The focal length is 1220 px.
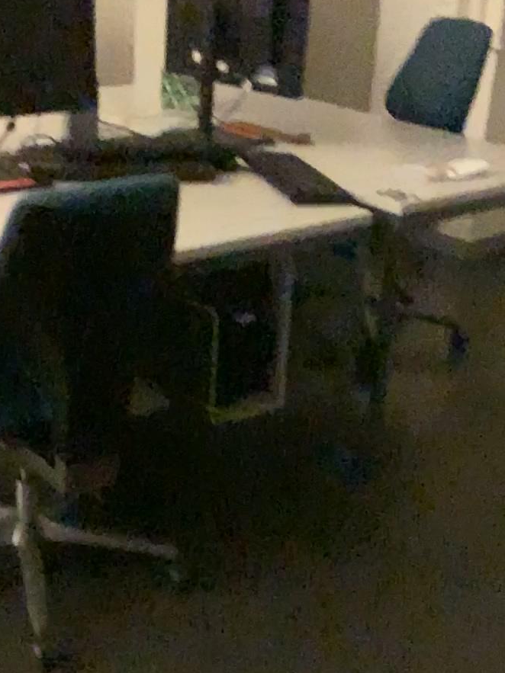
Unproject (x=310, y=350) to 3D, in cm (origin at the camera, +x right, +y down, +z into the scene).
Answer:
(16, 4, 346)

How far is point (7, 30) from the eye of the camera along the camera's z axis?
109 inches

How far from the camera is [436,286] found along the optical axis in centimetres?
467

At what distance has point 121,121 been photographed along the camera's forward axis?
3567mm

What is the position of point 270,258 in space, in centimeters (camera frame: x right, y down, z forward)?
(4, -19, 306)

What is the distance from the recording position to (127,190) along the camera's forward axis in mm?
2208

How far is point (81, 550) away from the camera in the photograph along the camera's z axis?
271cm

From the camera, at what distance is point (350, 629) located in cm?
253

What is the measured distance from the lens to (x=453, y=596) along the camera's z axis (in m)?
2.68

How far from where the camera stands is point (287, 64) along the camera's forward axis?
341 centimetres

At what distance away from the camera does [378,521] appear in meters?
2.98
